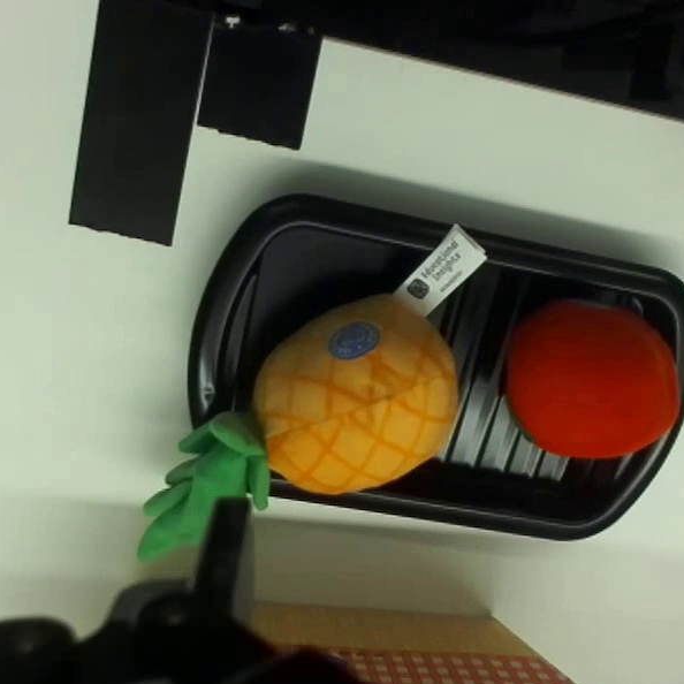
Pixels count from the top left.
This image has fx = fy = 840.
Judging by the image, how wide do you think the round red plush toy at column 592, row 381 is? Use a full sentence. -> The round red plush toy at column 592, row 381 is roughly 7.9 centimeters across.
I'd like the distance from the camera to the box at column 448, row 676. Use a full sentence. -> The z-distance from the camera to the box at column 448, row 676 is 43.0 centimeters.
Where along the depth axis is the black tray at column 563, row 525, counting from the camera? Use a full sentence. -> In camera coordinates, the black tray at column 563, row 525 has a depth of 46.3 centimeters.
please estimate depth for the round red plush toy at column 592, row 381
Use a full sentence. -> The round red plush toy at column 592, row 381 lies at roughly 38.5 centimeters from the camera.
